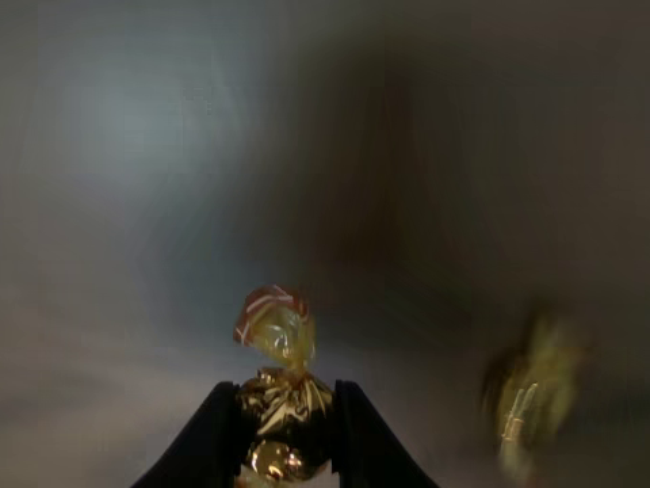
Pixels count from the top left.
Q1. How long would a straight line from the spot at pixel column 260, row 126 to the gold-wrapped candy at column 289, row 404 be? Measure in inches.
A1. 3.0 inches

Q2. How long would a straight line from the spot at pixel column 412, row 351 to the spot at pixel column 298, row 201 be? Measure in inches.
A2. 2.4 inches

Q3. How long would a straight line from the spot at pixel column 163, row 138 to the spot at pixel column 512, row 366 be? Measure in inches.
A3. 5.1 inches

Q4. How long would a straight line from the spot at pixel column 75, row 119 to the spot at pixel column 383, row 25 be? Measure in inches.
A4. 3.5 inches

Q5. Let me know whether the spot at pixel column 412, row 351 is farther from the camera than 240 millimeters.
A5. no

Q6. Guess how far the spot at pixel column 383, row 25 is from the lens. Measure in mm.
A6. 119 millimeters

